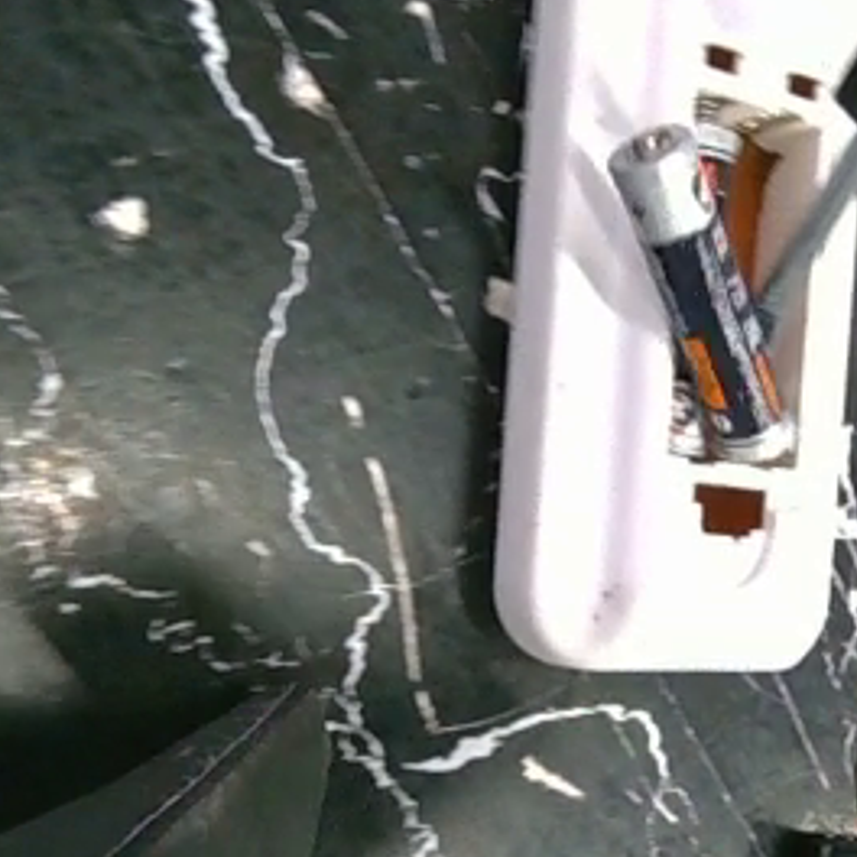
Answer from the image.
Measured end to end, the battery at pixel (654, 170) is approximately 1.6 in.
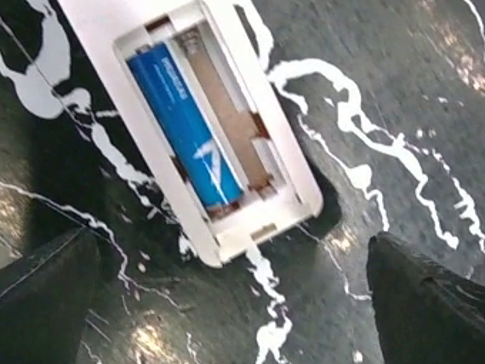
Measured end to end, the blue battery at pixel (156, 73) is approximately 1.7 in.
